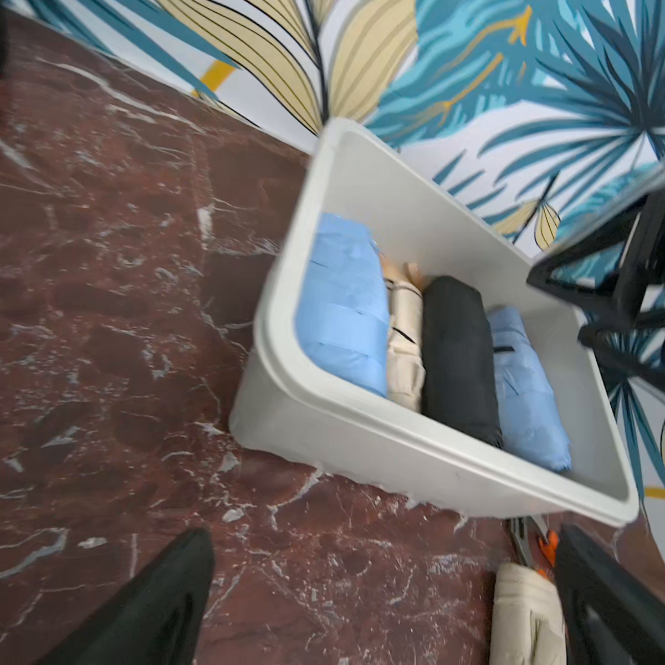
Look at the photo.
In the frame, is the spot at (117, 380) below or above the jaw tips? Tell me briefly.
The spot at (117, 380) appears above the jaw tips in the frame.
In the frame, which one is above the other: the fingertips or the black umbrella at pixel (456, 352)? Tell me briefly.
The black umbrella at pixel (456, 352) appears above the fingertips in the frame.
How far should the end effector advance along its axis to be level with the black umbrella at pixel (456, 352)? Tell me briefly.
Roughly 17.7 centimetres ahead of the tips.
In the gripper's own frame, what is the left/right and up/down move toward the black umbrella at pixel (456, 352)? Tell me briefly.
Go 5.7 centimetres right and 5.0 centimetres down.
